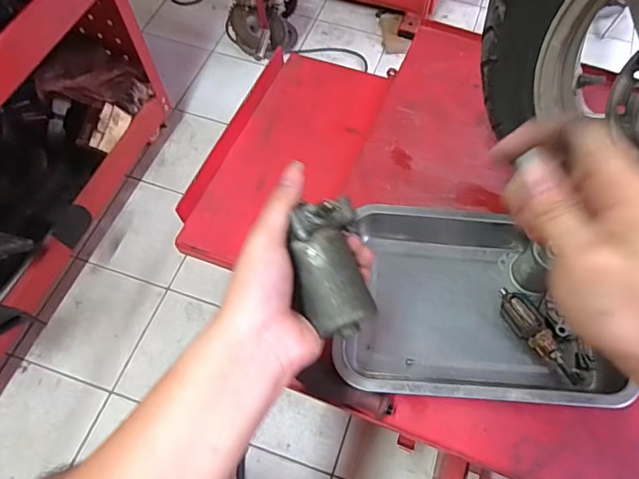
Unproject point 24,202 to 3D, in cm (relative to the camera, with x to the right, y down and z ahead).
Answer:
(-53.8, -6.7, 90.3)

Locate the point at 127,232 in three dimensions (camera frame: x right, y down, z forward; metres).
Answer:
(-0.379, -0.012, 0.968)

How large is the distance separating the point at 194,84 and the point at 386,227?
0.75m

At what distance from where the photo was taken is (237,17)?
1102mm

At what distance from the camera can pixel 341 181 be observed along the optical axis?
662mm

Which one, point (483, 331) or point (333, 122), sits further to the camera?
point (333, 122)

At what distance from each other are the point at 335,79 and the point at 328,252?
1.476 ft

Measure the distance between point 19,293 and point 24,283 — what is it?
0.02 m

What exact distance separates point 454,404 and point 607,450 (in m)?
0.16

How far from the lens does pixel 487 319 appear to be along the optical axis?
528 mm

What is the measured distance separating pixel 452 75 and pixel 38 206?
2.501 feet

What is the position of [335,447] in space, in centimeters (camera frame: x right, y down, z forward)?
(2.8, 34.2, 77.6)

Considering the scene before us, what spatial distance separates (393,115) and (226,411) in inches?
19.93

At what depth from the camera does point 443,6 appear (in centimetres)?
122.5

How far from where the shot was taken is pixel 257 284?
299mm

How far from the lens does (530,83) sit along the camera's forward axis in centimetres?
46.3

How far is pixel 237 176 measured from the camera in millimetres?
647

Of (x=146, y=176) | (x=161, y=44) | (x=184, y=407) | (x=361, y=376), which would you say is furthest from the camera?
(x=161, y=44)

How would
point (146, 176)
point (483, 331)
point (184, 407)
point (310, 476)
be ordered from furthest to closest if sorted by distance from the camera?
1. point (146, 176)
2. point (310, 476)
3. point (483, 331)
4. point (184, 407)

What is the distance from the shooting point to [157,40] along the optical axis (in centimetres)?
116.5

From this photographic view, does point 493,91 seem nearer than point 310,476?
Yes

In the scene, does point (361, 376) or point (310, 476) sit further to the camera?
point (310, 476)

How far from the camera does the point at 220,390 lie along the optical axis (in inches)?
10.73
